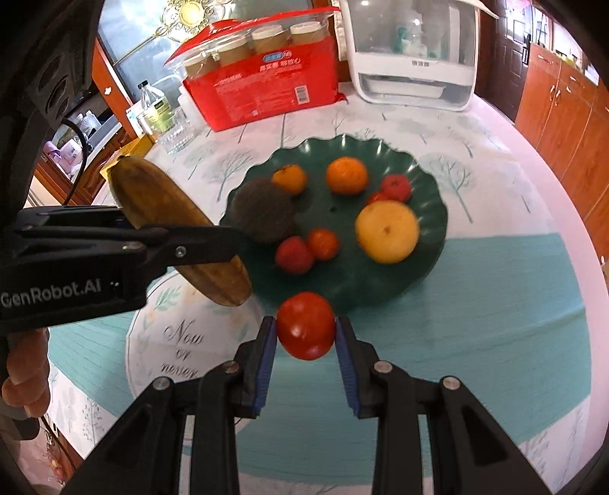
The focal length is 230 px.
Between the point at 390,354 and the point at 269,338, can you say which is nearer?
the point at 269,338

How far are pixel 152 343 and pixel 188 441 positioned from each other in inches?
4.70

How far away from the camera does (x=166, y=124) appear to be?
0.46 meters

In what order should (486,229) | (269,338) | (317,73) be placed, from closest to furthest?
(269,338) < (486,229) < (317,73)

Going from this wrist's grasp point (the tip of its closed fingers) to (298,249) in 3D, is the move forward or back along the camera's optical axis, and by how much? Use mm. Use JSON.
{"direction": "forward", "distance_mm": 68}

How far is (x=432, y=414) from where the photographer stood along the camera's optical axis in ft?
0.20

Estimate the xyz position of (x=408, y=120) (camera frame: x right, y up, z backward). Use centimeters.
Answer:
(18.0, 24.8, -32.5)

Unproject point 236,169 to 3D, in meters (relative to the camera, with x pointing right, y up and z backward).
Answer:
(-0.107, 0.145, -0.332)

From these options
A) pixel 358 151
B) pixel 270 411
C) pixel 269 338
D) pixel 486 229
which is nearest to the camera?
pixel 269 338

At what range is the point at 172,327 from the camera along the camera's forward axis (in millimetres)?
222

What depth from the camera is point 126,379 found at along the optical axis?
19.8 centimetres

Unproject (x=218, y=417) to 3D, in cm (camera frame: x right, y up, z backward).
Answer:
(-2.5, -4.5, -5.2)

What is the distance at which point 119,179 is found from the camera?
3.21 inches

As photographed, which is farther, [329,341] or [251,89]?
[251,89]

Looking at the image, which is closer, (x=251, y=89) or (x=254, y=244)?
(x=254, y=244)

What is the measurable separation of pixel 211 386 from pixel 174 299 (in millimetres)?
212

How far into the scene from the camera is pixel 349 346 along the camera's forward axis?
3.61 inches

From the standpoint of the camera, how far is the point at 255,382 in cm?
7.2

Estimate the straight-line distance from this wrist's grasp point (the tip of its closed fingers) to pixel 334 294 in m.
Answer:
0.07

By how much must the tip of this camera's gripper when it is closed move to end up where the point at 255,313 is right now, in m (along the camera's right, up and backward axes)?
(-0.049, -0.013, -0.084)

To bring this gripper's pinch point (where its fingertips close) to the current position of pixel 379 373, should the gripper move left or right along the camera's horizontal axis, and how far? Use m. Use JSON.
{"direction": "right", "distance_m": 0.025}

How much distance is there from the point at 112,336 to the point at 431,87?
68.4 centimetres

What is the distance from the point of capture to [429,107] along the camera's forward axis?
34.2 cm

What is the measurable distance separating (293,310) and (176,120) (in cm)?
54.0

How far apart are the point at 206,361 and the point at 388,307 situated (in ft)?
0.58

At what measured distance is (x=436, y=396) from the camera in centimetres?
6.3

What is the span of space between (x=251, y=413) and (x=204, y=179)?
36.5 centimetres
